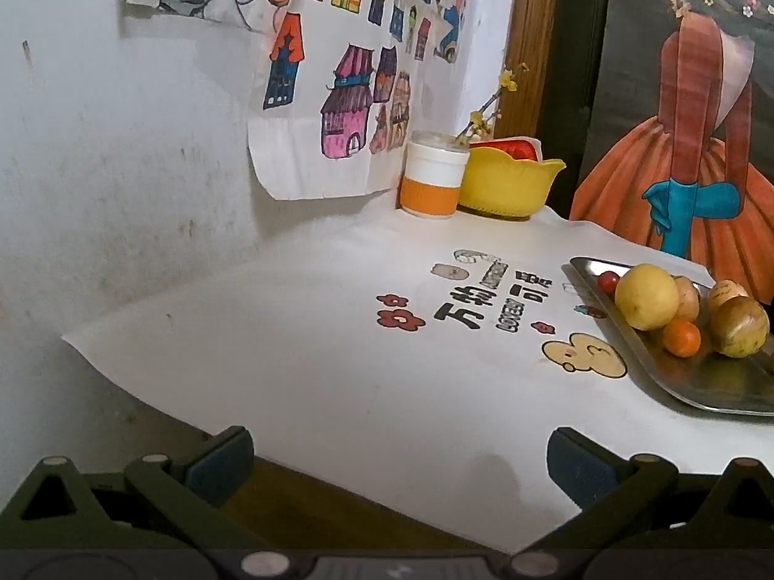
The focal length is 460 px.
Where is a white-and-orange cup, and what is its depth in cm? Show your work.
Pixel: (432, 181)
Edge pixels: (404, 169), (461, 180)
Span in the image = sqrt((461 - 404)^2 + (180 - 169)^2) = 58 px
Real span: about 7.7 cm
Distance from the camera = focal length * real span / span in the image = 460 * 7.7 / 58 = 61.1 cm
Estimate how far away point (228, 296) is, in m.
0.28
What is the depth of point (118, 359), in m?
0.19
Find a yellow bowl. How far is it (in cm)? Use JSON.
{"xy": [510, 178], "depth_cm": 61.3}
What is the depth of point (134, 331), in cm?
21.4
